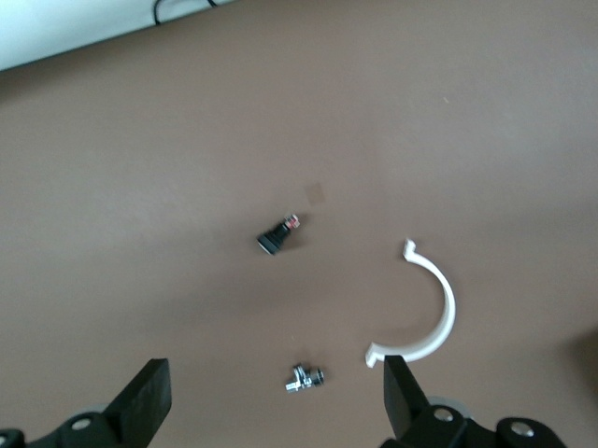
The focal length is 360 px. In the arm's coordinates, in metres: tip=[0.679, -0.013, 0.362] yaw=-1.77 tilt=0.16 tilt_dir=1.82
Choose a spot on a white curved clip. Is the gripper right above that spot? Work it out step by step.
White curved clip: pixel (418, 350)
Spot straight below the gripper: (331, 230)
Gap right in the picture ≈ 0.126 m
Gap up in the picture ≈ -0.175 m
Picture right, in the arm's axes = (cos(yaw), sin(yaw)) = (cos(-1.77), sin(-1.77)) = (-0.198, -0.980)
Picture up, in the arm's axes = (-sin(yaw), cos(yaw)) = (0.980, -0.198)
Move = gap right × picture right + gap up × picture up = 0.126 × (-0.198, -0.980) + (-0.175) × (0.980, -0.198) = (-0.196, -0.089) m
New position = tip + move = (0.679, -0.013) + (-0.196, -0.089) = (0.483, -0.102) m
Length of the move = √((-0.196)² + (-0.089)²) = 0.215 m
Lined up (within 0.02 m)? 0.215 ≥ 0.02, so no
